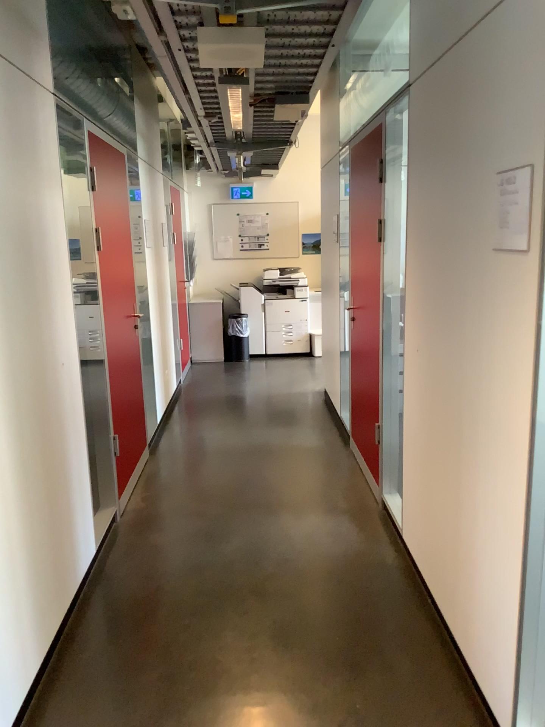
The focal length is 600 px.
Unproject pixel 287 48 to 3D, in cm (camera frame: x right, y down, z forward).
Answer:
(7, -133, 261)

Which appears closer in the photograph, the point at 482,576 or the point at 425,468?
the point at 482,576

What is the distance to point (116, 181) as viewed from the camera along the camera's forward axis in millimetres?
3619

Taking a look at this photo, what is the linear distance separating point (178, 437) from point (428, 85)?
3.30m

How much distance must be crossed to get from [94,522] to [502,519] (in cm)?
217

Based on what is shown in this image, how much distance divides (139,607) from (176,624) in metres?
0.22

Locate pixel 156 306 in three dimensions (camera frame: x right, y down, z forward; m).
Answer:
(-0.94, -0.40, 4.91)

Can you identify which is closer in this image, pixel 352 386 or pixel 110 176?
pixel 110 176

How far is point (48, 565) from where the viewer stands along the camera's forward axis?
7.36 feet

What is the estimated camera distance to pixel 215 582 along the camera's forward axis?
2.76 meters

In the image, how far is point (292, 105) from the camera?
11.0 feet

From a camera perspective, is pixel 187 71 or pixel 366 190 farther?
pixel 366 190

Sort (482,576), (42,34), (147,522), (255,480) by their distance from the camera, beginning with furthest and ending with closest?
(255,480) > (147,522) > (42,34) > (482,576)

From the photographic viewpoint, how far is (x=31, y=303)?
2.13 metres

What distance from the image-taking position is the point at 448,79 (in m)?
2.04

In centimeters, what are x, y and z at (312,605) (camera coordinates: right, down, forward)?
(17, 106, 256)

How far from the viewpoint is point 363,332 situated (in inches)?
147

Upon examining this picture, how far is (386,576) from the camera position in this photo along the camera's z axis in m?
2.76

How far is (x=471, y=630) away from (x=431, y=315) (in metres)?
1.13

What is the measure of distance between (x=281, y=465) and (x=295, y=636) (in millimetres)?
1796

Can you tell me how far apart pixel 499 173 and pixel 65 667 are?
2238 mm

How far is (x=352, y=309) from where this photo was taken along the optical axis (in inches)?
152

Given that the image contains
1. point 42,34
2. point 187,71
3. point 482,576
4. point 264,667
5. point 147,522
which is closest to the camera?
point 482,576
